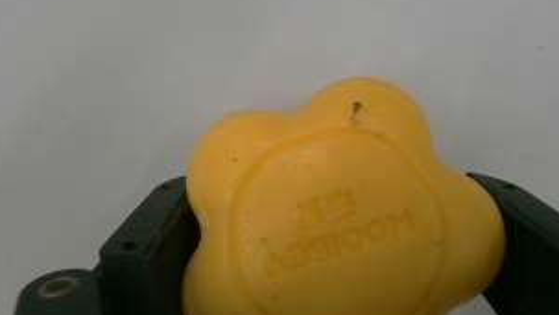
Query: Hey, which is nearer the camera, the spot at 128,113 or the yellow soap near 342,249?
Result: The yellow soap near 342,249.
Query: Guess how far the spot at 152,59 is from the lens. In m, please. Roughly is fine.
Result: Approx. 0.12 m.
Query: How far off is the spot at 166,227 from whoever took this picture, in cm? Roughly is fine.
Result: Approx. 7 cm.
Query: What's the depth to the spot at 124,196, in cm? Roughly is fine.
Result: Approx. 11 cm.
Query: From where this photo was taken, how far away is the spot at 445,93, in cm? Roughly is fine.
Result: Approx. 11 cm.
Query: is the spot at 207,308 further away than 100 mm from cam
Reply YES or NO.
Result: NO.
